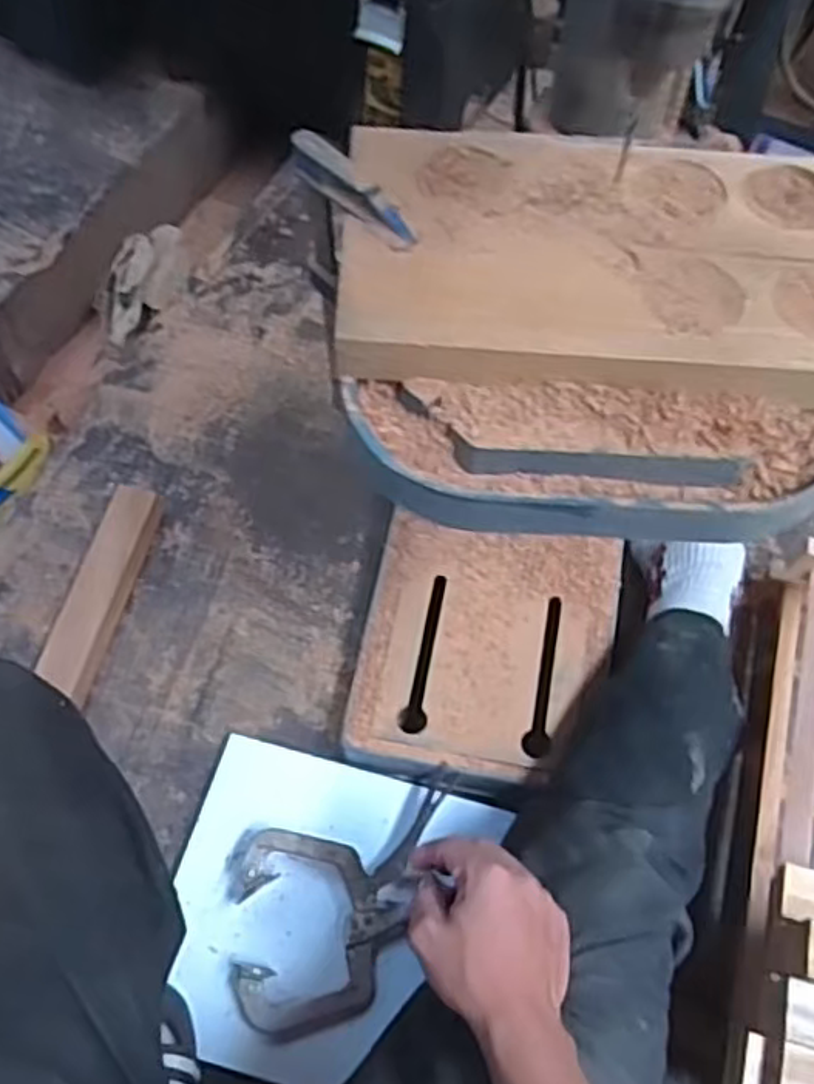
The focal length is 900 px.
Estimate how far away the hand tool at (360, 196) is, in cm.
43.0
